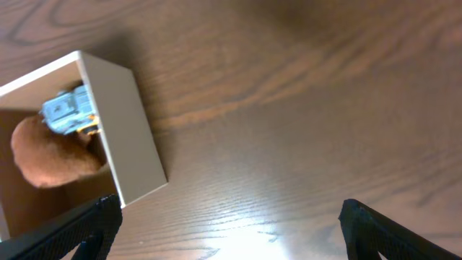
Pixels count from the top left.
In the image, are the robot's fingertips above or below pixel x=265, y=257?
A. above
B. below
A. above
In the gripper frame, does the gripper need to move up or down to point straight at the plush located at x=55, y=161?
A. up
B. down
B. down
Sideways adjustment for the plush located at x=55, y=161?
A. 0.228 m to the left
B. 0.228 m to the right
A. 0.228 m to the left
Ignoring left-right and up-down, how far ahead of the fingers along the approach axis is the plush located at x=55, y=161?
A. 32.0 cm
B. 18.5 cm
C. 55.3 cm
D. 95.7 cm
B. 18.5 cm
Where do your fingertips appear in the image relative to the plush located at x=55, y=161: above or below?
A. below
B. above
A. below
